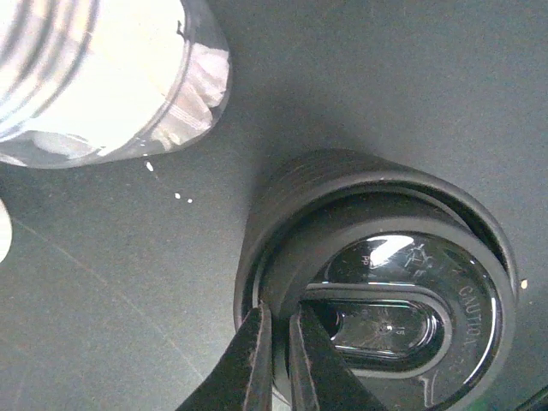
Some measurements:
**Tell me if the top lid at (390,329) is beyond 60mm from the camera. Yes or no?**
Yes.

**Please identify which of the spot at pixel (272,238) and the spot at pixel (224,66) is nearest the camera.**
The spot at pixel (272,238).

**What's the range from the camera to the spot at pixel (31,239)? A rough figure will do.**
185mm.

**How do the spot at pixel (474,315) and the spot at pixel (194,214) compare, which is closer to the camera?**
The spot at pixel (474,315).

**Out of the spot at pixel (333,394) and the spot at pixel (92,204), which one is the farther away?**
The spot at pixel (92,204).

